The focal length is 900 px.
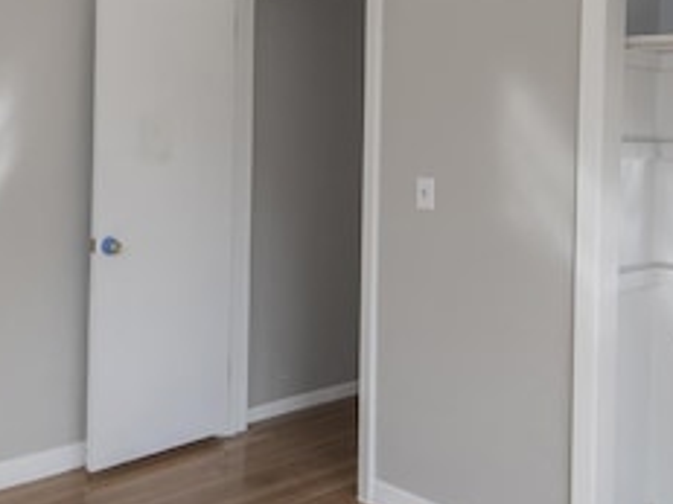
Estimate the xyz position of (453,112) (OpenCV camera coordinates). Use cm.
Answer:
(41, -53, 343)

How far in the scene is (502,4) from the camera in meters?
3.27

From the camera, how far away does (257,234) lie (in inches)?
178

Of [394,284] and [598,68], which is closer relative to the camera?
[598,68]

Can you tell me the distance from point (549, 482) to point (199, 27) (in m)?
2.24

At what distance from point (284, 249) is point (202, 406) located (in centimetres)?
94

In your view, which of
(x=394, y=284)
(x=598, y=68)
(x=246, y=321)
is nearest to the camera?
(x=598, y=68)

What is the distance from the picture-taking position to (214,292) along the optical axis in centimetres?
416

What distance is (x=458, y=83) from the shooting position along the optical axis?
3406 millimetres

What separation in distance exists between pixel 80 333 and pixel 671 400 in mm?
2305

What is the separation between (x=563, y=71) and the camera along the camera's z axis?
3.15m

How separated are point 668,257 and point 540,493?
1032 mm

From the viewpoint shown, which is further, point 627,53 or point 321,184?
point 321,184

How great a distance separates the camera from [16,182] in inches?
135

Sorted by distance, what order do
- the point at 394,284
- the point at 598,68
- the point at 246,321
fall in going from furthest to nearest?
the point at 246,321, the point at 394,284, the point at 598,68

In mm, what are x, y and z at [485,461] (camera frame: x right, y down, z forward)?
(489, 723, 3491)

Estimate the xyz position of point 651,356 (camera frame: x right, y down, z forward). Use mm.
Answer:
(1132, 364, 3758)

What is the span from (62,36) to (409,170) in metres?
1.50

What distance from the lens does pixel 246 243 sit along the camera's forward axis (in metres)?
4.31

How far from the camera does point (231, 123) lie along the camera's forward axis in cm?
413

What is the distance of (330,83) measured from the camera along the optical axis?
189 inches

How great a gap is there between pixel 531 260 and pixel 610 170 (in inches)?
15.7
